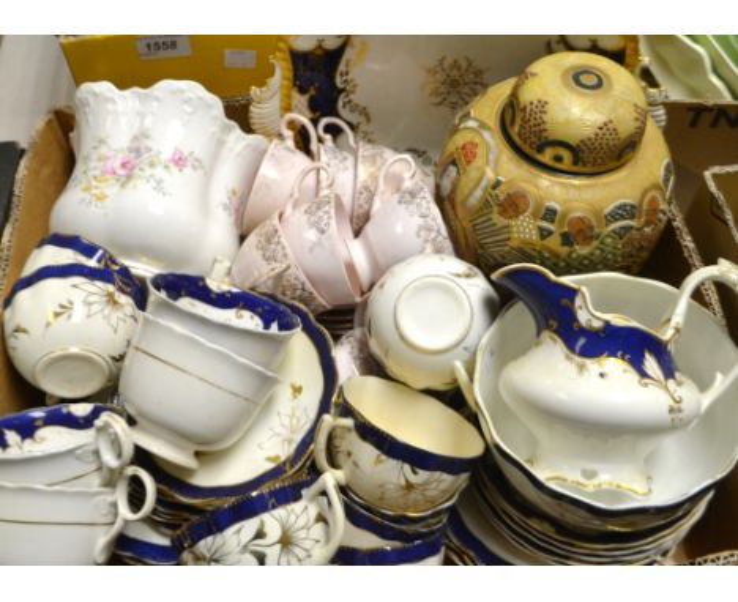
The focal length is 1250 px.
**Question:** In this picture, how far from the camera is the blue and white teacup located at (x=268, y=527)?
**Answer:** Somewhere near 71.2cm.

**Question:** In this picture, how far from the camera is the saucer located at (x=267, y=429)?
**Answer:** Somewhere near 78.9cm.

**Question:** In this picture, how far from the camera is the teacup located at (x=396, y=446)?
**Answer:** Somewhere near 71.7cm.

